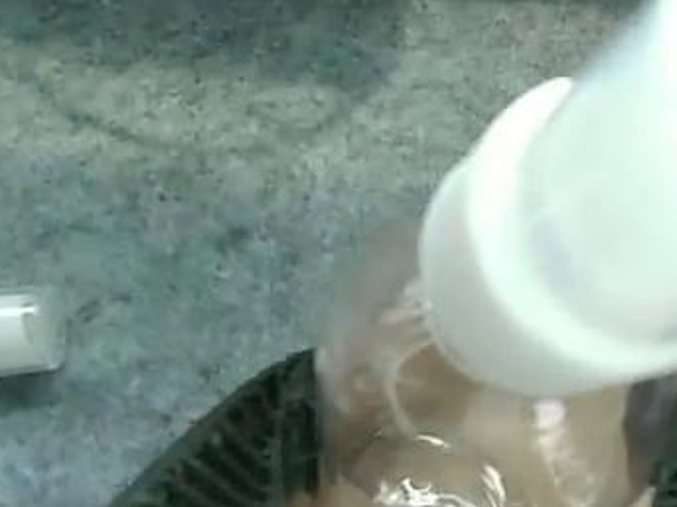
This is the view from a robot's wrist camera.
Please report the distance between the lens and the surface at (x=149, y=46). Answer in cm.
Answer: ~22.9 centimetres
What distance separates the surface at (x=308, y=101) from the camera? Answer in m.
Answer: ~0.219 metres
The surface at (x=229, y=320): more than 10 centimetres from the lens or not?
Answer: yep
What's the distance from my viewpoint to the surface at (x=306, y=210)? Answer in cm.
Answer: ~20.6 centimetres
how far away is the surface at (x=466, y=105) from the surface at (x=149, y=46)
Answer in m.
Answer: ~0.081 metres
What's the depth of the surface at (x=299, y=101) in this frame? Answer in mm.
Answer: ~220 millimetres
